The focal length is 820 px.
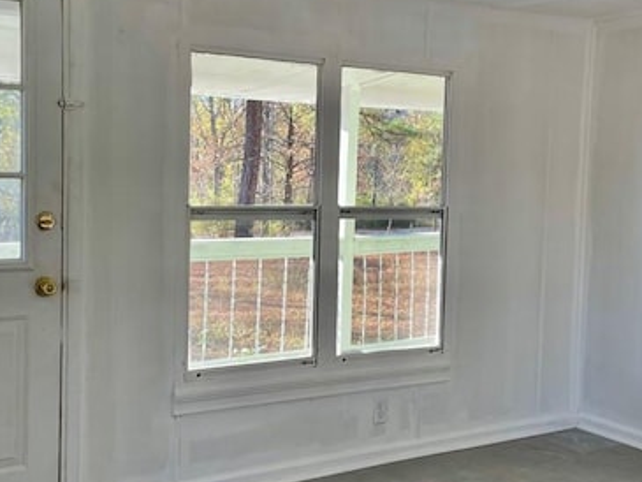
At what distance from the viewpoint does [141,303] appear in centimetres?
332

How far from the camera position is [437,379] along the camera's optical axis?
4190mm

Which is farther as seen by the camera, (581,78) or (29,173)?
(581,78)

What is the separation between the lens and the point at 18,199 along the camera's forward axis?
298cm

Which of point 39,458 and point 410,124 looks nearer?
point 39,458

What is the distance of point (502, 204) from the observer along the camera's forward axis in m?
4.35

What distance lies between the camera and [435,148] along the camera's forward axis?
13.6 feet

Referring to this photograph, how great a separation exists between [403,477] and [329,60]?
76.6 inches

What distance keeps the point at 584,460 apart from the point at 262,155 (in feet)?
7.27

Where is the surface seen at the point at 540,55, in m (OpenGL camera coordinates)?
(1.16, 0.99, -4.41)

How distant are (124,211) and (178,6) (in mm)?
867

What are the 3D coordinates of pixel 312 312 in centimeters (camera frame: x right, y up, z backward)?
(-4, -33, -381)

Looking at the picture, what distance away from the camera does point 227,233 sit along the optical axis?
355cm

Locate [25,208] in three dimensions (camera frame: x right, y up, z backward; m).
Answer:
(-1.09, 0.12, -2.98)

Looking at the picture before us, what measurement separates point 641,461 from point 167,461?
2365 millimetres

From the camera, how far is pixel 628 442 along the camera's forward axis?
14.6ft

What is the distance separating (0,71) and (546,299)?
3.05 metres

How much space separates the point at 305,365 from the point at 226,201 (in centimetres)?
85

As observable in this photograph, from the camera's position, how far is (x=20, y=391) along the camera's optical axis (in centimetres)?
304

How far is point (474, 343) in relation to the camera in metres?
4.31

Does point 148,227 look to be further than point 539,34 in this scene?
No
